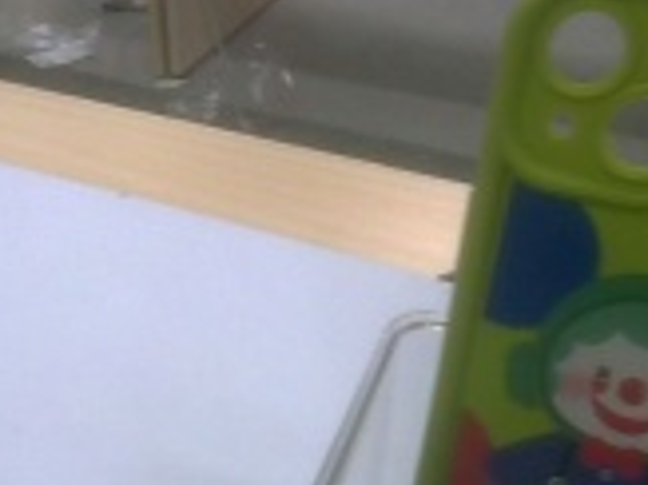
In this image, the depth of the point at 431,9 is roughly 2141 mm.
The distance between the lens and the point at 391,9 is 2151 mm.
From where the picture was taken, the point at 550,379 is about 181 mm away.
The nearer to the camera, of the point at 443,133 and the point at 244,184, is the point at 244,184.
